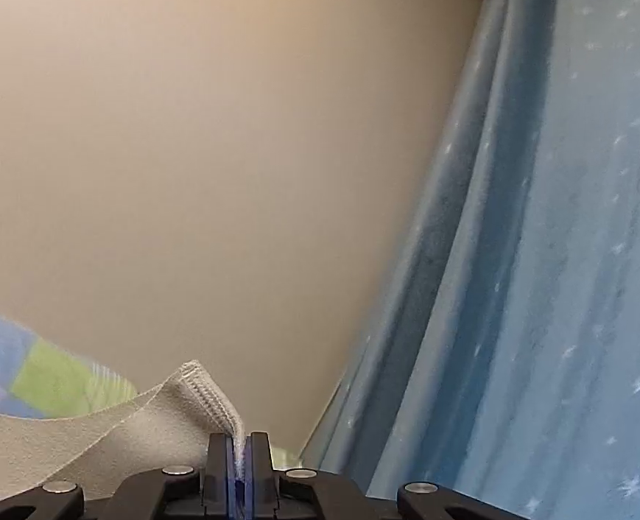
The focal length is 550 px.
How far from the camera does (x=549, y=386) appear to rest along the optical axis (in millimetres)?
660

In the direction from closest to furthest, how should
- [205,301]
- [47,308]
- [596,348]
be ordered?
1. [596,348]
2. [47,308]
3. [205,301]

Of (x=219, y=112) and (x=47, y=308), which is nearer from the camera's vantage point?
(x=47, y=308)

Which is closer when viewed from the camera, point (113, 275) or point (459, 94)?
point (113, 275)

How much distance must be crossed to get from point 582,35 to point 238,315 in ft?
2.96

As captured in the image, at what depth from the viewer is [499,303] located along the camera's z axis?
2.808 ft

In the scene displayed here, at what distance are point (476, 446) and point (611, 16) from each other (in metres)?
0.83

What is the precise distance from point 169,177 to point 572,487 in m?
0.89

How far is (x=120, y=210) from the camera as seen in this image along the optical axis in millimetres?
1009

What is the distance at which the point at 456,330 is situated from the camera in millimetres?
859

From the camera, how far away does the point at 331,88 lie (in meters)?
1.24

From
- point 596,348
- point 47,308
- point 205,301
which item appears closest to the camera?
point 596,348

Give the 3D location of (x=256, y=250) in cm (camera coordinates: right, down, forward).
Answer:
(-12.7, -2.0, 110.6)

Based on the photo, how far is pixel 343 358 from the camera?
1.15 m

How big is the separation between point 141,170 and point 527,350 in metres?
0.78

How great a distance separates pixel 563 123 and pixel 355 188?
48.7 centimetres

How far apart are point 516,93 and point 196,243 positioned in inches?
28.16

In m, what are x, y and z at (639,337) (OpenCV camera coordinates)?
(0.387, 0.080, 0.575)

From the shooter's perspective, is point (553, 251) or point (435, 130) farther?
point (435, 130)

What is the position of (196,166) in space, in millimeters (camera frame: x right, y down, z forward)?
(-246, -192, 1084)

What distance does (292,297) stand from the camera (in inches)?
44.11

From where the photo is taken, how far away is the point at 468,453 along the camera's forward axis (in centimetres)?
74.4

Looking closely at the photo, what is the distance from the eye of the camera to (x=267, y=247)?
1116mm
